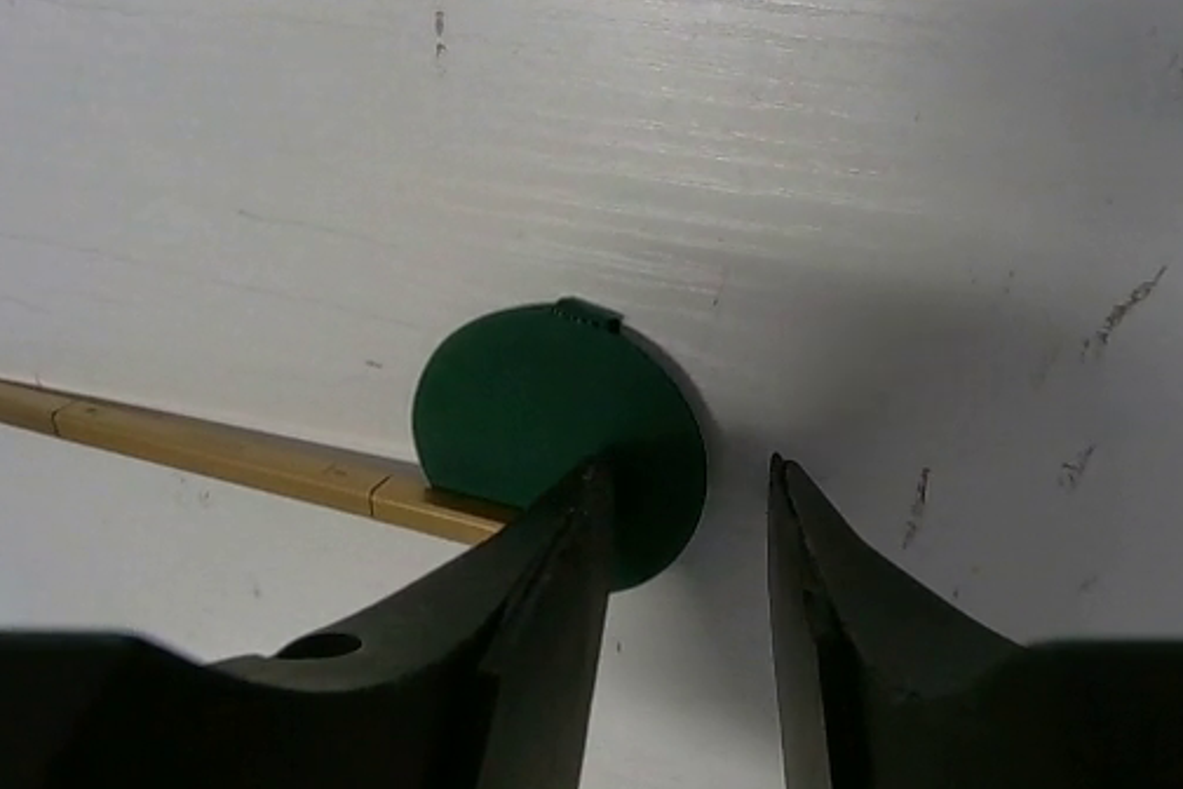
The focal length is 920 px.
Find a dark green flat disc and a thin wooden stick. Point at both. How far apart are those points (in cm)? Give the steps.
Dark green flat disc: at (552, 437), depth ≈ 15.5 cm
Thin wooden stick: at (214, 456), depth ≈ 17.7 cm
Offset across the image ≈ 7.0 cm
Depth offset = 17.7 − 15.5 = 2.2 cm
Straight-line distance = √(offset across the image² + depth offset²) = √(7.0² + 2.2²) = 7.3 cm
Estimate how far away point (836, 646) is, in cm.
7.7
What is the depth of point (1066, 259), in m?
0.127
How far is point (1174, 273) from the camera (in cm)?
12.4
